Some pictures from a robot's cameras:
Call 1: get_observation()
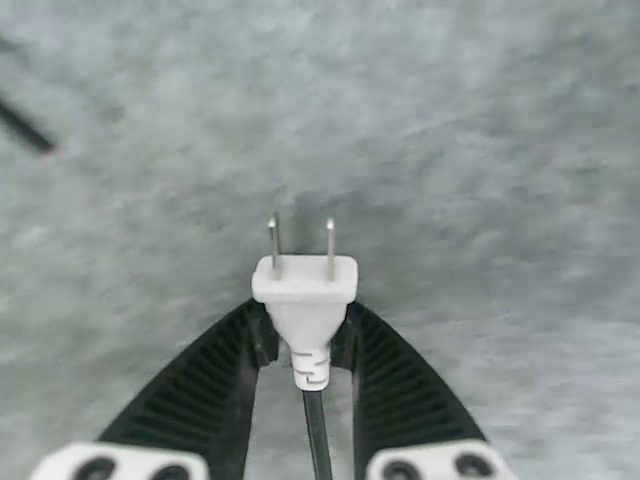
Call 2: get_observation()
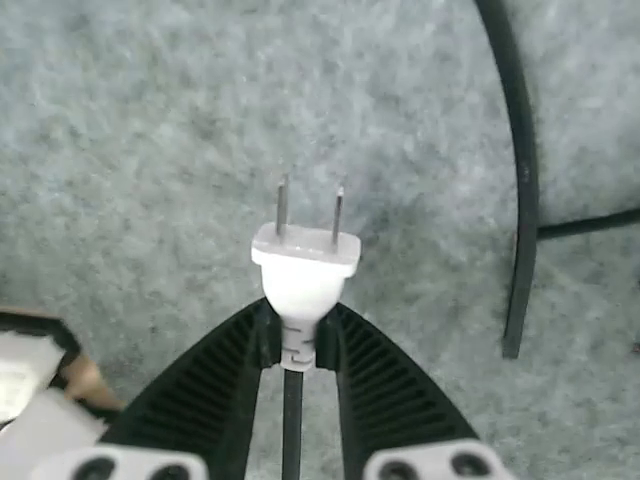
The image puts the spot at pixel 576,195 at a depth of 13 centimetres.
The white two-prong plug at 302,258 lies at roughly 10 centimetres from the camera.
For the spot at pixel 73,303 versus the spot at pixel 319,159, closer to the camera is the spot at pixel 319,159.
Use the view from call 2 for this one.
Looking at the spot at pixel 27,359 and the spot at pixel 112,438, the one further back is the spot at pixel 27,359.
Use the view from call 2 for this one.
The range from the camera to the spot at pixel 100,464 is 7 centimetres.
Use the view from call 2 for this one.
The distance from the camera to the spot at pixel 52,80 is 13 centimetres.
